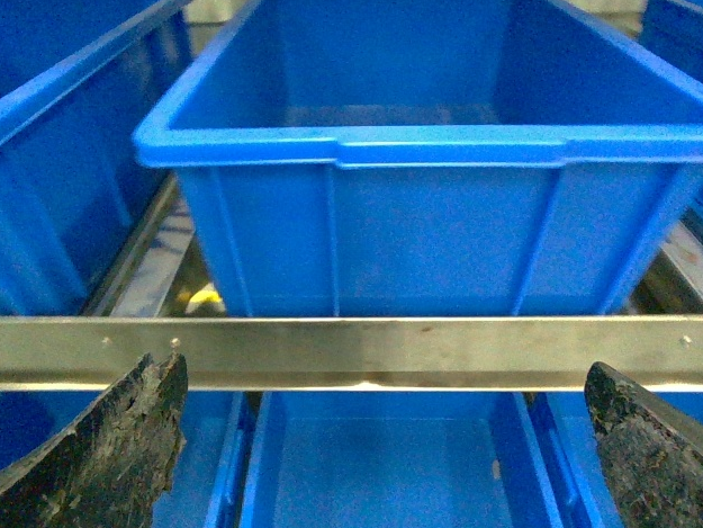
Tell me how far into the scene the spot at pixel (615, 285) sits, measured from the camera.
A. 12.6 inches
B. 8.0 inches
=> A
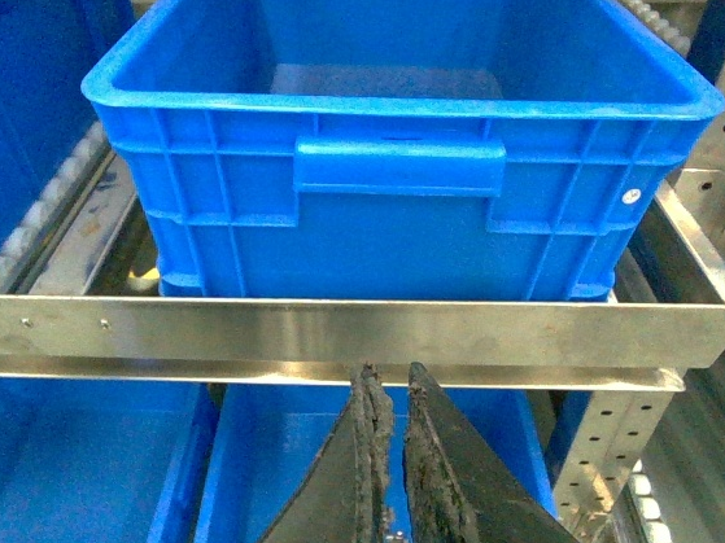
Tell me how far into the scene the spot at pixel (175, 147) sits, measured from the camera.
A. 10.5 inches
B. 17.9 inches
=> A
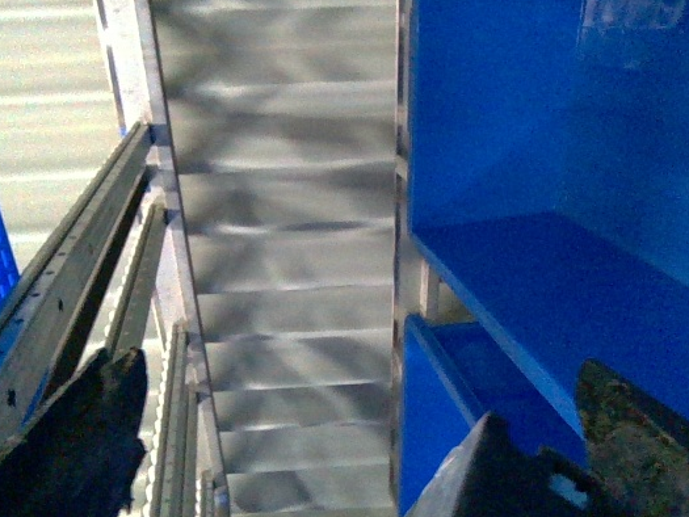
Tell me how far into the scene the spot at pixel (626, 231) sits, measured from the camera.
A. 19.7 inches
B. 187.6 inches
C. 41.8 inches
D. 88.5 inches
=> A
